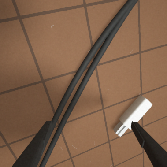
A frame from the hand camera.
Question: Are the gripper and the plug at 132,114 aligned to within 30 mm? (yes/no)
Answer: No

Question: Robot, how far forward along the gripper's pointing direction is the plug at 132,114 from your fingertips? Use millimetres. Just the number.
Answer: 34

